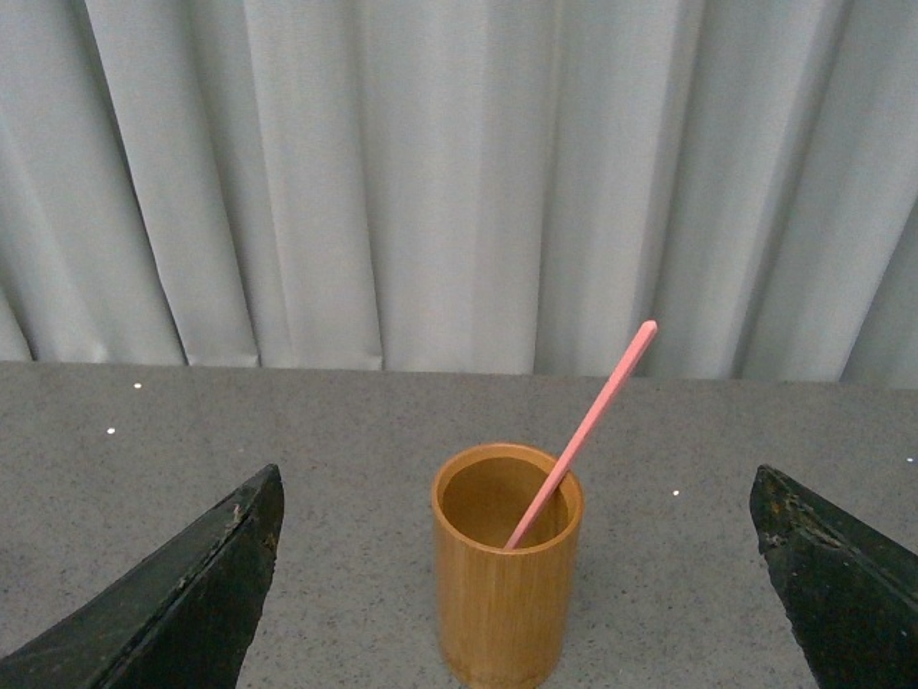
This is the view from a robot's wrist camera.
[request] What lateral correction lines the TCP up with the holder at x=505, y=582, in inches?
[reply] 0.6 inches to the right
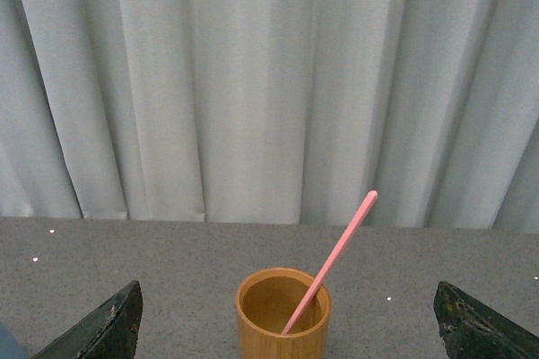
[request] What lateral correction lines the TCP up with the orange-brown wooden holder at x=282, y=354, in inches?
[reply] 0.6 inches to the right
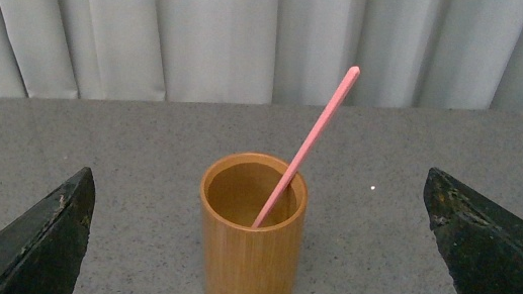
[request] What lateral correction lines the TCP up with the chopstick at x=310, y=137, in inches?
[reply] 2.4 inches to the right
